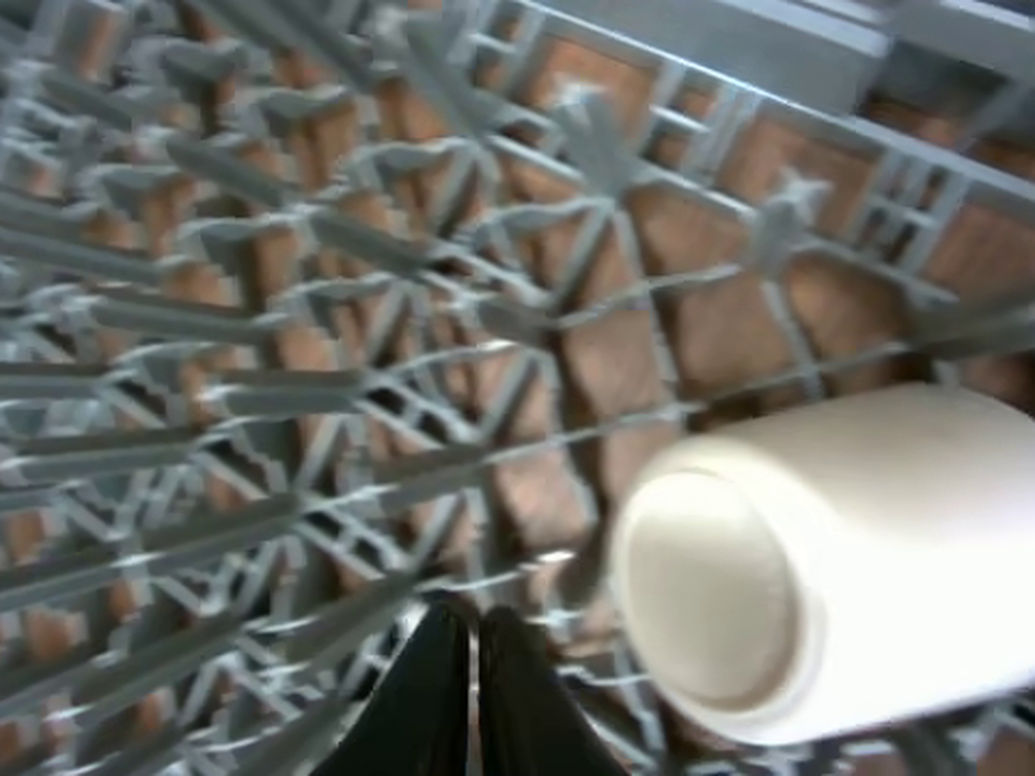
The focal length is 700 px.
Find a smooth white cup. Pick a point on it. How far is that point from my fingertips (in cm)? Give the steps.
Where the fingertips would meet: at (469, 642), depth ≈ 9.5 cm
Smooth white cup: at (867, 548), depth ≈ 12.8 cm
Forward = object depth - fingertip depth = 12.8 - 9.5 = 3.3 cm
Right of the fingertips ≈ 7.3 cm
Down from the fingertips ≈ -0.5 cm
Straight-line distance = sqrt(forward^2 + right^2 + down^2) = sqrt(3.3^2 + 7.3^2 + (-0.5)^2) = 8.0 cm
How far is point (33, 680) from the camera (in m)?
0.27
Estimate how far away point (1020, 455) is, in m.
0.14
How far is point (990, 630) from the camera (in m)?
0.13
